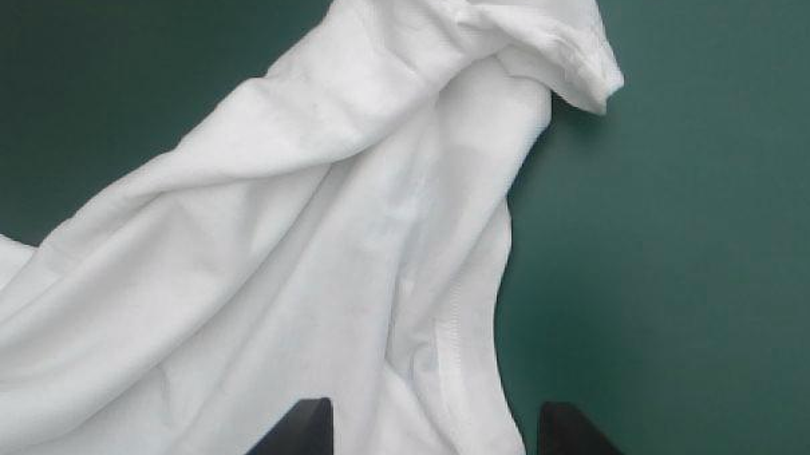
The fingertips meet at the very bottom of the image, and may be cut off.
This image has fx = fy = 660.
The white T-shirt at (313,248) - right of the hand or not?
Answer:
No.
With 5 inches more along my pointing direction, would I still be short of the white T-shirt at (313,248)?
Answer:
Yes.
